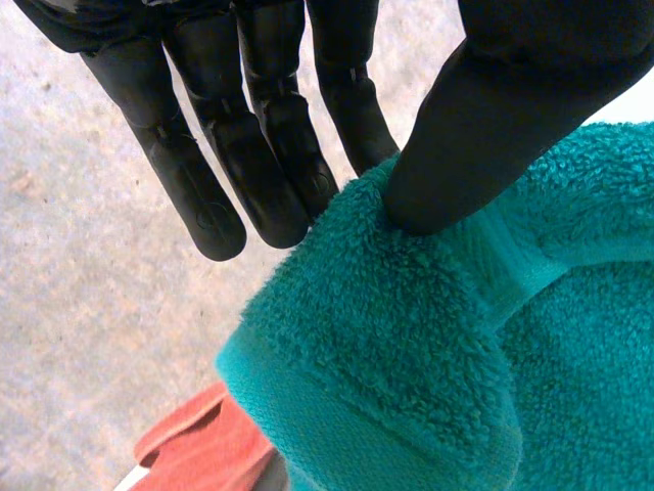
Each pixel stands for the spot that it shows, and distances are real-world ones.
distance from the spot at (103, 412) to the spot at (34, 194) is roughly 33.3 centimetres
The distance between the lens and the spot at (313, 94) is 72.5 centimetres.
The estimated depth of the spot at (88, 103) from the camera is 57.9 centimetres.
